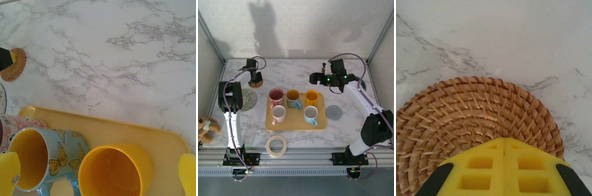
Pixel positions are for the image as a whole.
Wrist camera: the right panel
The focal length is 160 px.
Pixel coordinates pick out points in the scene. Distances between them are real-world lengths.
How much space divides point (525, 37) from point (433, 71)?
0.059m

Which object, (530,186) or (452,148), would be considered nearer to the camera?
(530,186)

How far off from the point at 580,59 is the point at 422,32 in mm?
99

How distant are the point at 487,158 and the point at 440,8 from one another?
8.9 centimetres

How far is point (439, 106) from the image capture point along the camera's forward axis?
0.092 meters

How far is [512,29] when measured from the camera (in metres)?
0.098

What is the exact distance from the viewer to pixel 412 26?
0.096 meters

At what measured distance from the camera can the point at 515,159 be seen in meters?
0.068

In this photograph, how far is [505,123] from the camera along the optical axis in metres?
0.094

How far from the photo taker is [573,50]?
0.325 feet

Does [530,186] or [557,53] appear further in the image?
[557,53]

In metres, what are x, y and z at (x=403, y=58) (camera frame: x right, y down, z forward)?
(-0.053, -0.023, 0.096)

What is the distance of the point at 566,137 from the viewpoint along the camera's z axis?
99 mm

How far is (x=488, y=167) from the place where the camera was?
7.4 cm

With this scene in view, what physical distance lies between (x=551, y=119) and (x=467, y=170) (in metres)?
0.059

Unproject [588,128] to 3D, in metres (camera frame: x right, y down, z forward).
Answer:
(0.061, 0.020, 0.100)

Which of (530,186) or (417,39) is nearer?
(530,186)
